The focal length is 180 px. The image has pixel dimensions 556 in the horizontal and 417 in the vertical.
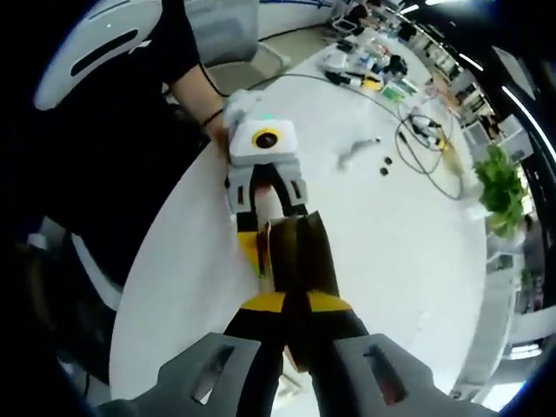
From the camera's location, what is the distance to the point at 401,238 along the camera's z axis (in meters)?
0.360

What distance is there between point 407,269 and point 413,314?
0.385ft

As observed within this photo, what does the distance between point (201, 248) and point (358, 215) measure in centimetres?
28.3

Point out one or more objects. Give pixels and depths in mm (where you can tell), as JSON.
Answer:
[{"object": "plant", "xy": [500, 178]}, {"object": "box", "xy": [300, 252], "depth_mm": 121}]

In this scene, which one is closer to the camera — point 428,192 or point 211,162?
point 211,162

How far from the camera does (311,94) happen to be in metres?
0.429

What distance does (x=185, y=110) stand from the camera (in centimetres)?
29.1

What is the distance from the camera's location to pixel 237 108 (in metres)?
0.169

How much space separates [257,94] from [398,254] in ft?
1.277

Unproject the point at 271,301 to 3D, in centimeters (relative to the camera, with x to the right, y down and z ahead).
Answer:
(-1.2, 5.4, 9.9)

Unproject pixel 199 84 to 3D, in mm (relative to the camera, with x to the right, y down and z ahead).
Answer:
(-183, -245, 268)

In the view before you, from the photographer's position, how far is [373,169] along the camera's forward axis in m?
0.396

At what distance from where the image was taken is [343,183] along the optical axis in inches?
13.99

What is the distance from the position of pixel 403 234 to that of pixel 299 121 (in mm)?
349

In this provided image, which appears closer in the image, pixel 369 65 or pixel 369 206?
pixel 369 206

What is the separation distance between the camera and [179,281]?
0.220 m

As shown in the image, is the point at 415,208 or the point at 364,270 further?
the point at 415,208

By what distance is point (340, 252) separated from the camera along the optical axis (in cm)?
30.8
